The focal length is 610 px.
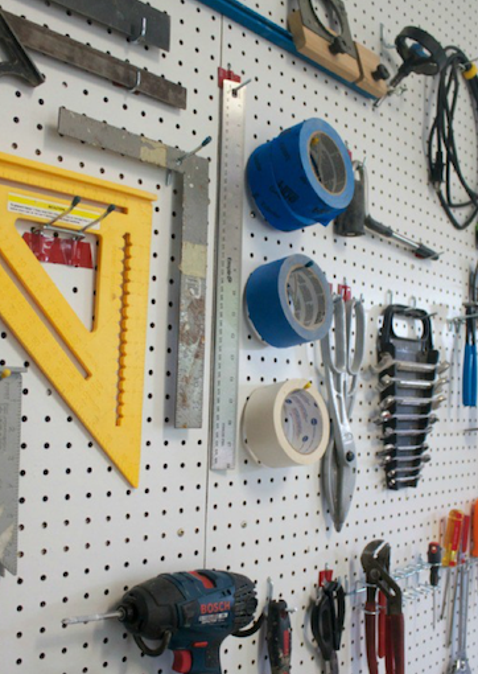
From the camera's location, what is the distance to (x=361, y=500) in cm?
128

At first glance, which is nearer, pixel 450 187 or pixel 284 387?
pixel 284 387

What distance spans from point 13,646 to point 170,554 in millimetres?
257

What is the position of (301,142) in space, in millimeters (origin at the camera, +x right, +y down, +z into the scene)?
(101, -316, 1006)

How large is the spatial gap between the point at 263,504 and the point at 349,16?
104 cm

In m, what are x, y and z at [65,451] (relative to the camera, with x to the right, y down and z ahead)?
(-0.23, 0.15, 0.79)

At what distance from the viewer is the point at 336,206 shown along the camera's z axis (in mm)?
1044

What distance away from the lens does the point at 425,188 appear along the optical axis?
61.6 inches

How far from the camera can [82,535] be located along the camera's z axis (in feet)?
2.65

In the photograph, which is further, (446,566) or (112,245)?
(446,566)

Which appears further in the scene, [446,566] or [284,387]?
[446,566]

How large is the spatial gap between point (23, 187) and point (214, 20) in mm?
493

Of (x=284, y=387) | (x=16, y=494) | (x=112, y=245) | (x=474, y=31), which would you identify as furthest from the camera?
(x=474, y=31)

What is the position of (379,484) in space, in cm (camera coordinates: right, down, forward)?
(31, 32, 133)

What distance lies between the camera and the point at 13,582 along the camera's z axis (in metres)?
0.73

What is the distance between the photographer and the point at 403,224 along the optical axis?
4.82ft

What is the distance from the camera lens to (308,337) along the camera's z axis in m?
1.02

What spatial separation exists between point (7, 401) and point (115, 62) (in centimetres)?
50

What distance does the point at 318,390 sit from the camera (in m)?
1.19

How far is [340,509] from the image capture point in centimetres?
117

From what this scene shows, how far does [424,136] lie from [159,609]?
1.31 m

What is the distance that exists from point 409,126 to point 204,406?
37.8 inches

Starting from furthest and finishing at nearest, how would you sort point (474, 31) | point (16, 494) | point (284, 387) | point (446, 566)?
point (474, 31) > point (446, 566) > point (284, 387) > point (16, 494)
